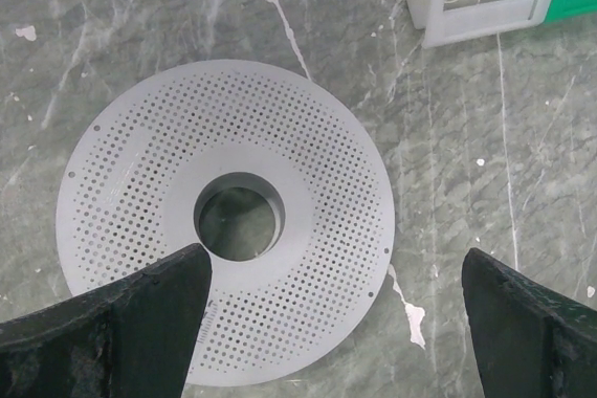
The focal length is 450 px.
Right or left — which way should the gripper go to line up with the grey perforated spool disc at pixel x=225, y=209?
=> Left.
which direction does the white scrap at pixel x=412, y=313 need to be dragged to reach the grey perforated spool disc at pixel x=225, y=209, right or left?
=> Left.
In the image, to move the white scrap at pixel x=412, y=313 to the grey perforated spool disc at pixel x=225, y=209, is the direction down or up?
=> Up.
